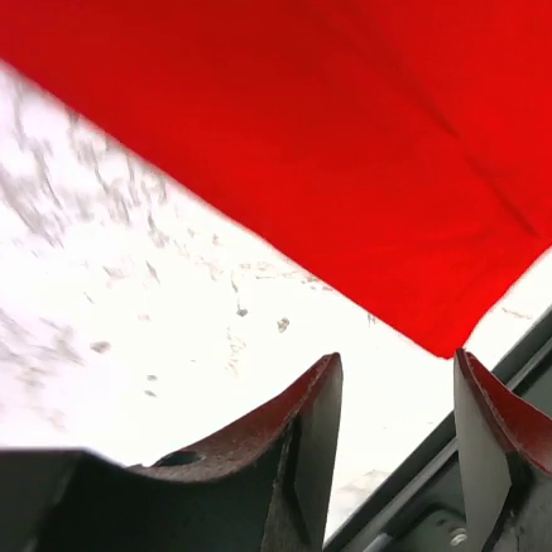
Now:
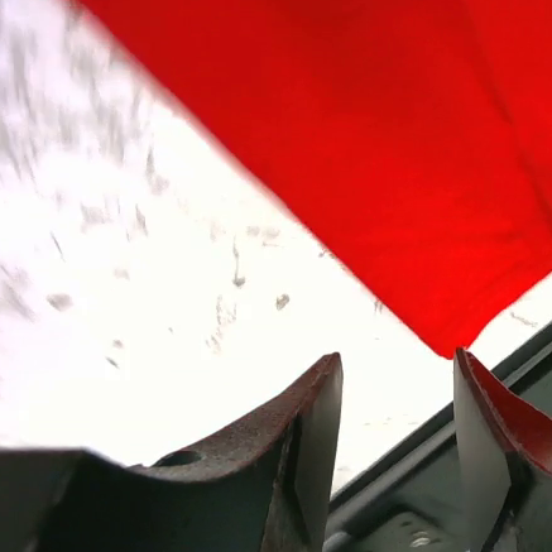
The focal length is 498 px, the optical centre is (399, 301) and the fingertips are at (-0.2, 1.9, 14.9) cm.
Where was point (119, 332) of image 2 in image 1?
[150, 368]
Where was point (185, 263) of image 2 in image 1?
[193, 302]
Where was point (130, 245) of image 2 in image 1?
[146, 293]
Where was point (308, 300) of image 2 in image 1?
[307, 320]
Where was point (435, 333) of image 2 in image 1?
[427, 336]
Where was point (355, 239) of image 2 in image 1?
[333, 258]
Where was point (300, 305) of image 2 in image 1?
[299, 325]
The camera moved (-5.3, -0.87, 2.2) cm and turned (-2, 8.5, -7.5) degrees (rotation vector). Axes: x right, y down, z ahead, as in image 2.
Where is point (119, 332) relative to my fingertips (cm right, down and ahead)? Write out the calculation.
Match in image 1: (150, 368)
Lens distortion: small
Corrected for the turn = (150, 368) rotated by (2, -8.5, 7.5) degrees = (44, 315)
Shift in x = 44 − 119 = -75 px
Pixels from centre = 44 − 399 = -355 px
Depth = (focal length × move right − pixels from centre × move ahead) ÷ shift = (498 × (-5.3) − (-355) × 2.2) ÷ (-75) = (-2639.4 − (-781)) ÷ (-75) = -1858.4 ÷ (-75) = 24.8 cm
Right of the camera ≈ -14.1 cm
Down from the camera ≈ 1.6 cm
From the fingertips = (right, down, depth) − fingertips = (-14.1, 1.6, 24.8) − (-0.2, 1.9, 14.9) = (-13.9, -0.3, 9.9) cm
Is that point where the fingertips would close? no
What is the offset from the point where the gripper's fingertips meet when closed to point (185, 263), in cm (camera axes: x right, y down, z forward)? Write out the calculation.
Match in image 1: (193, 302)
Lens distortion: small
Corrected for the turn = (193, 302) rotated by (2, -8.5, 7.5) degrees = (103, 250)
Shift in x = 103 − 185 = -82 px
Pixels from centre = 103 − 399 = -296 px
Depth = (focal length × move right − pixels from centre × move ahead) ÷ shift = (498 × (-5.3) − (-296) × 2.2) ÷ (-82) = (-2639.4 − (-651.2)) ÷ (-82) = -1988.2 ÷ (-82) = 24.2 cm
Right of the camera ≈ -10.6 cm
Down from the camera ≈ -1.9 cm
From the fingertips = (right, down, depth) − fingertips = (-10.6, -1.9, 24.2) − (-0.2, 1.9, 14.9) = (-10.4, -3.8, 9.3) cm
Is that point where the fingertips would close? no
